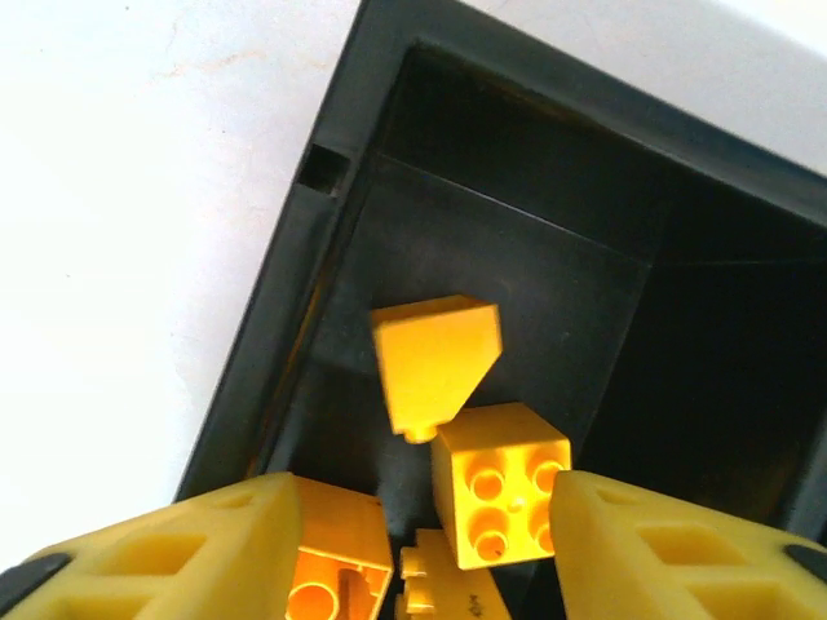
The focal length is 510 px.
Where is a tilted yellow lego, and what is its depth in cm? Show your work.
Position in the image: (433, 363)
Opposite edges: (382, 378), (497, 358)
Span in the image = √((497 − 382)² + (378 − 358)²) = 117 px
True span ≈ 3.1 cm
Distance = focal length × true span / span in the image = 510 × 3.1 / 117 = 13.5 cm
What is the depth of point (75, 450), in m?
0.155
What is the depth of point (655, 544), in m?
0.071
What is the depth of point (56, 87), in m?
0.147
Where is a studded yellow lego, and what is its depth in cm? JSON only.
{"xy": [503, 496], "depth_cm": 12.9}
